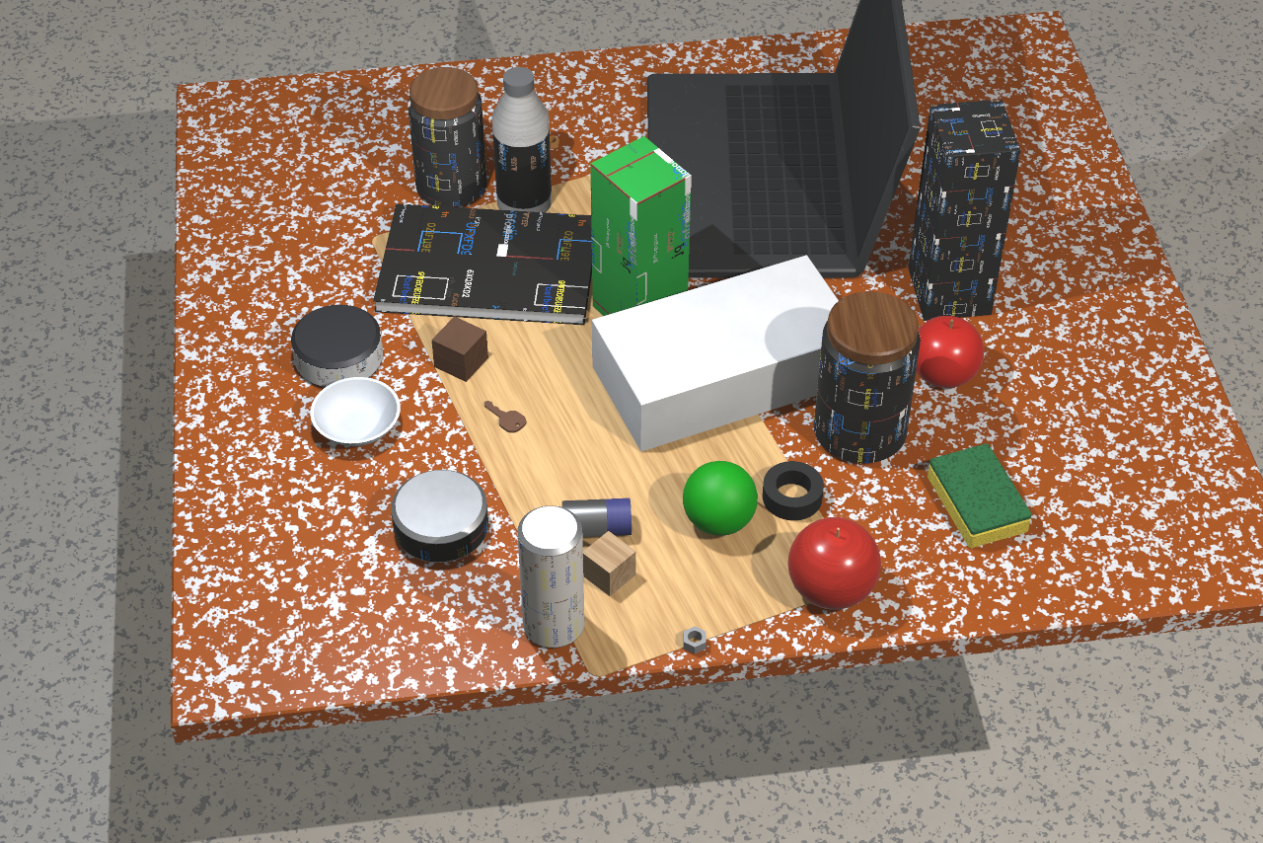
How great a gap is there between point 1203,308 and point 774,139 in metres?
1.151

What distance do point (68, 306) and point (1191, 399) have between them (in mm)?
1779

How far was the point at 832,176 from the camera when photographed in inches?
87.70

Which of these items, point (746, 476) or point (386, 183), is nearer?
point (746, 476)

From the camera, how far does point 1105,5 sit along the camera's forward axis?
3662 mm

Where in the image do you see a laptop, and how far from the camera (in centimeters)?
[792, 152], 225.2 centimeters

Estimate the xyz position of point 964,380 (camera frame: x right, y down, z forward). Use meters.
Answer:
(0.313, -0.038, 2.020)

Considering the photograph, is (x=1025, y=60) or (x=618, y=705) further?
(x=618, y=705)

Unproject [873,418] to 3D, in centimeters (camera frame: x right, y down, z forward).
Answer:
(21.7, -0.3, 192.9)

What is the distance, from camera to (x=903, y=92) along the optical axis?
2.044 metres

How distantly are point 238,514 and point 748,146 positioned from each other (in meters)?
0.684

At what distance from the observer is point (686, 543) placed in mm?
1918

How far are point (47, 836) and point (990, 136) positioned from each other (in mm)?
1413

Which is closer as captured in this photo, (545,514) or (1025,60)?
(545,514)

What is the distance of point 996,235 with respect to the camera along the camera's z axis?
2031 millimetres

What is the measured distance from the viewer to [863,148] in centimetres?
216.8

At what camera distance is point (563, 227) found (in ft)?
7.124

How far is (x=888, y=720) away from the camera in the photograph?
2.688 metres
